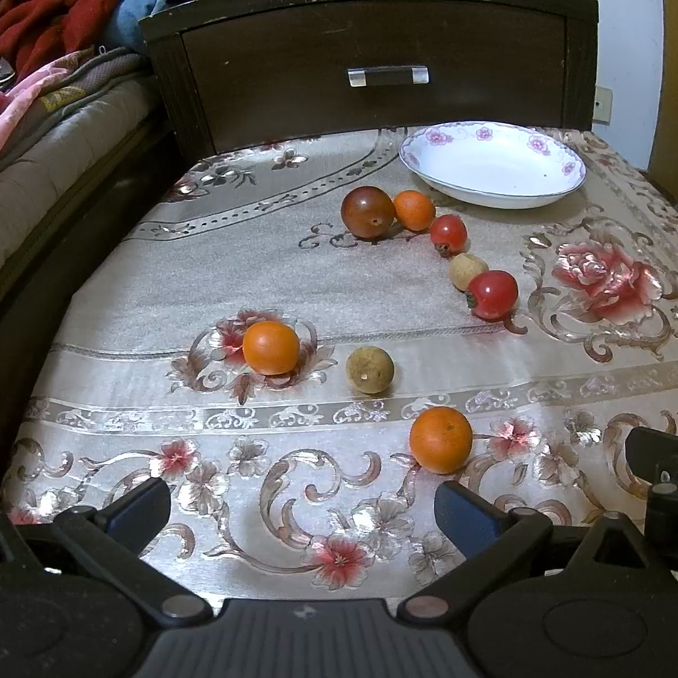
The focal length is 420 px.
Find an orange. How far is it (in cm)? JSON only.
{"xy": [440, 438], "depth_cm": 17.8}
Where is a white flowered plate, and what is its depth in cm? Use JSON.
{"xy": [478, 162], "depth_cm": 35.3}
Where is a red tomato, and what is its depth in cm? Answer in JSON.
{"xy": [493, 292], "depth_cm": 22.7}
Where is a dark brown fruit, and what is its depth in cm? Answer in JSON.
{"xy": [366, 209], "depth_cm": 28.9}
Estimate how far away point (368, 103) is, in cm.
40.0
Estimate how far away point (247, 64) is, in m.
0.37
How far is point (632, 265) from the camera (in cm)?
24.2
